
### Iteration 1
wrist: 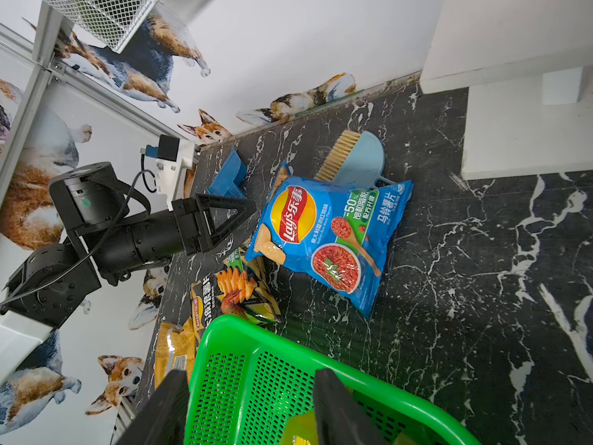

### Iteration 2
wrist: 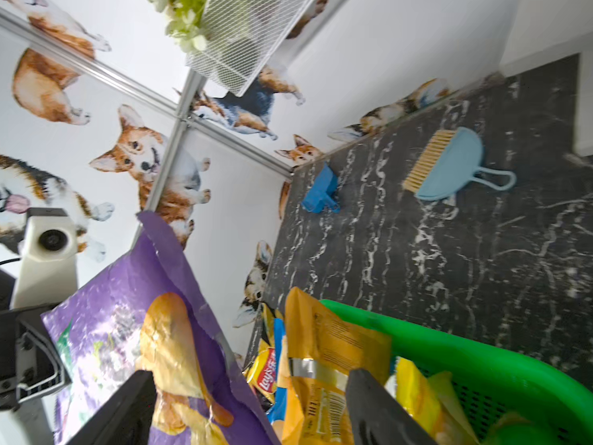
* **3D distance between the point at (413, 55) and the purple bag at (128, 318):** 58.4 cm
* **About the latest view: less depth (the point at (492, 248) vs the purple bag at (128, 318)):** the purple bag at (128, 318)
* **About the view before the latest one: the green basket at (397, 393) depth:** 25.0 cm
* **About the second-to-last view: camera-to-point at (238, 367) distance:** 45.0 cm
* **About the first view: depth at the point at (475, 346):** 31.2 cm
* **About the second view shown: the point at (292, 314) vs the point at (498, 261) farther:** the point at (498, 261)
